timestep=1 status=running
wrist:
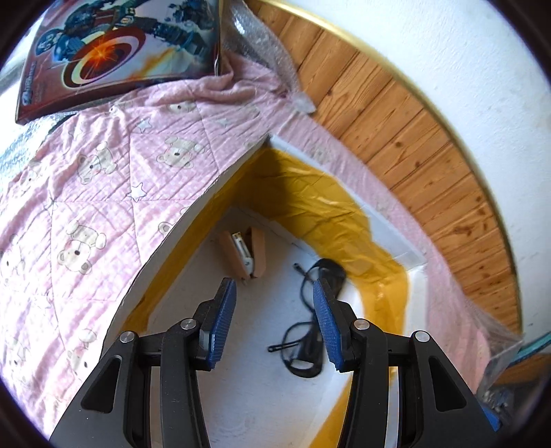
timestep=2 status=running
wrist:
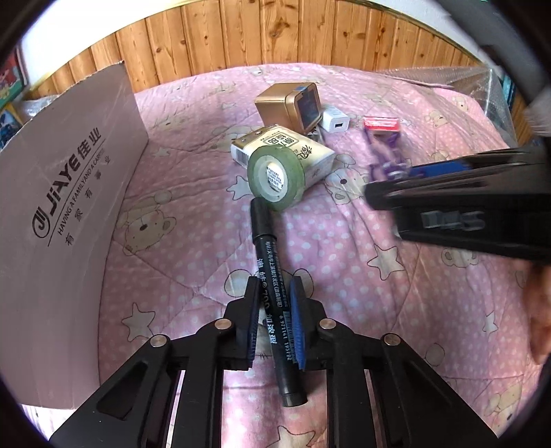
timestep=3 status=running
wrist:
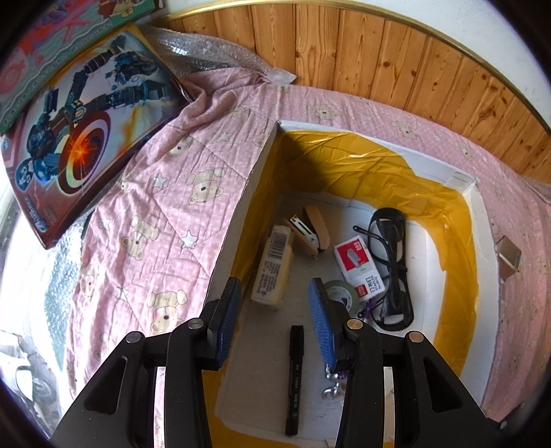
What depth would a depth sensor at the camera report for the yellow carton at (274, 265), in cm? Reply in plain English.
Measured from the camera, the yellow carton at (274, 265) is 18.6 cm away.

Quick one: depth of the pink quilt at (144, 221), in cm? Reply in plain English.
The camera is separated from the pink quilt at (144, 221) by 27.2 cm.

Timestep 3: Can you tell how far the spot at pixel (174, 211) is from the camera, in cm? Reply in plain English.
Relative to the camera, the spot at pixel (174, 211) sits at a depth of 27.9 cm.

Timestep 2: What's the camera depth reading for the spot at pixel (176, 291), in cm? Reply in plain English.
Along the camera's viewing axis, the spot at pixel (176, 291) is 12.3 cm out.

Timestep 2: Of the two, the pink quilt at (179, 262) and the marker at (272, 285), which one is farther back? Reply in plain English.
From the camera's viewpoint, the farther of the pink quilt at (179, 262) and the marker at (272, 285) is the pink quilt.

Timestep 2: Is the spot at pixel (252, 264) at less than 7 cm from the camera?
Nope

